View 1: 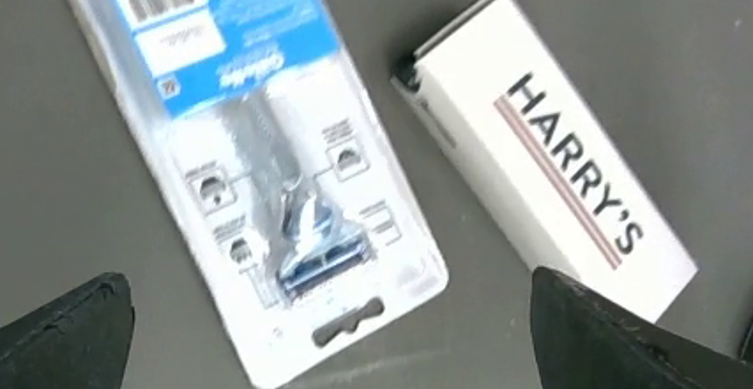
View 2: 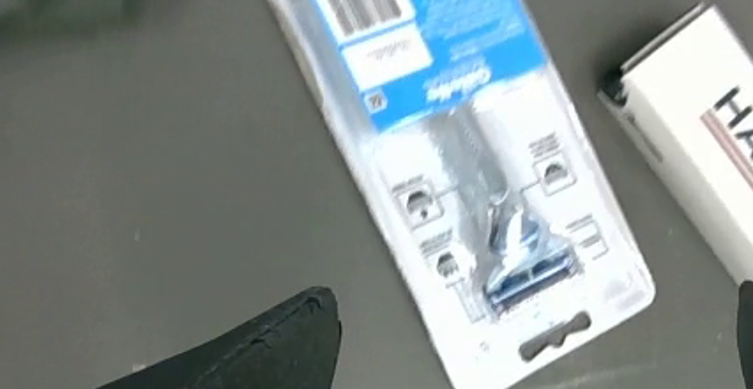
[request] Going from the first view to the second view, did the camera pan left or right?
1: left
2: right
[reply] 1
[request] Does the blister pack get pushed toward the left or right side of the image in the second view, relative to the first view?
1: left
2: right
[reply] 2
